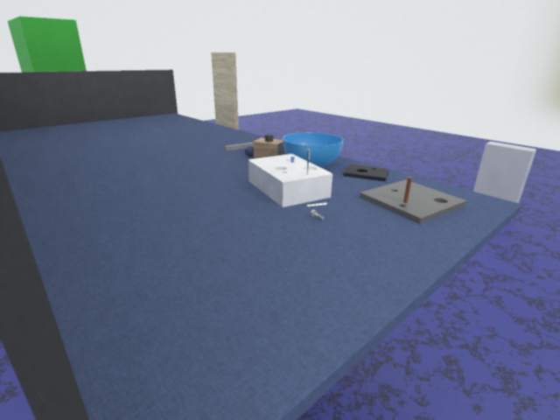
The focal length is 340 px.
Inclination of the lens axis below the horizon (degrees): 25 deg
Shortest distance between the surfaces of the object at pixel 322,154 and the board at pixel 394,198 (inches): 8.7 in
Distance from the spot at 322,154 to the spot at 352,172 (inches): 4.4 in
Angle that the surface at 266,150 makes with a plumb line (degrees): 0 deg
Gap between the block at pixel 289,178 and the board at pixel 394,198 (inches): 3.0 in
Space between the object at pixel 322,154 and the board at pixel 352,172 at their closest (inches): 1.8 in
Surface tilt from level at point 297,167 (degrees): 1 deg
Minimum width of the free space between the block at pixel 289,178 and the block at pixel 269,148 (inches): 5.2 in
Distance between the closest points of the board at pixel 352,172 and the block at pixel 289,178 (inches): 5.4 in
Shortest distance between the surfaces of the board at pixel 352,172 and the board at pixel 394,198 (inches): 1.9 in
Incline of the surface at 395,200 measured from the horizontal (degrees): 1 deg
